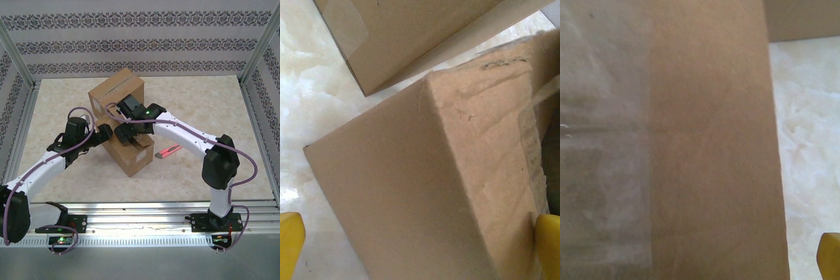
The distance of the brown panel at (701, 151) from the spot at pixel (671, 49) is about 43 mm.
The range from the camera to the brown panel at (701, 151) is 102 mm.
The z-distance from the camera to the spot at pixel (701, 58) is 110 mm.
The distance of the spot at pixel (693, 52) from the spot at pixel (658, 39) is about 15 mm.
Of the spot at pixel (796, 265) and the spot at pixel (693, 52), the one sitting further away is the spot at pixel (796, 265).
